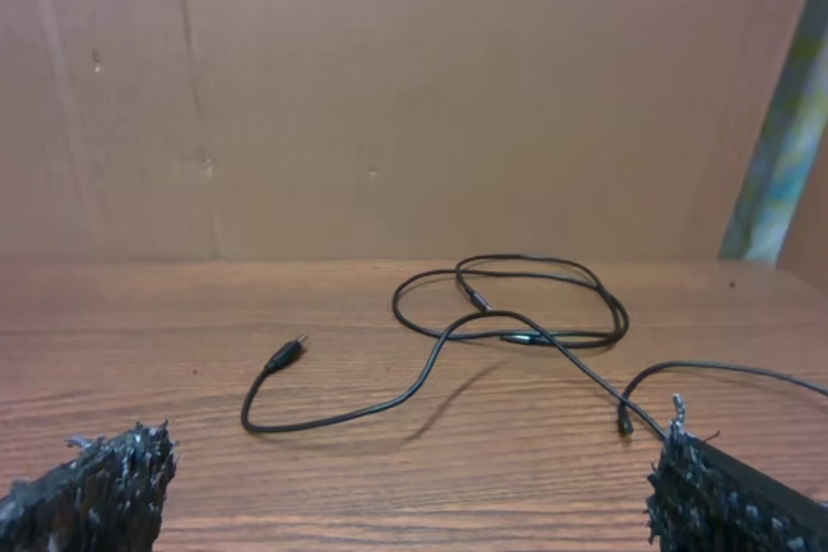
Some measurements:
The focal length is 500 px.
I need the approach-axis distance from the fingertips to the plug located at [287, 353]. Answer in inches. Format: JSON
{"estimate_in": 11.3}
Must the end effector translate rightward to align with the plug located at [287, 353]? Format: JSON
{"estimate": false}
